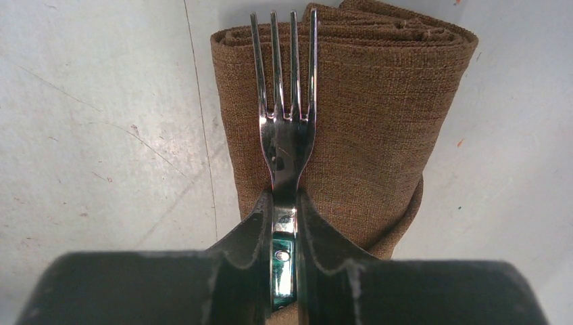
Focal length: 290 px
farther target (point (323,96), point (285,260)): point (285,260)
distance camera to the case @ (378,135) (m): 0.119
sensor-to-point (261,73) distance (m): 0.110
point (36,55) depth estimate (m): 0.120
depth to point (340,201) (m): 0.139
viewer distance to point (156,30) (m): 0.116
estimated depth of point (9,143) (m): 0.141
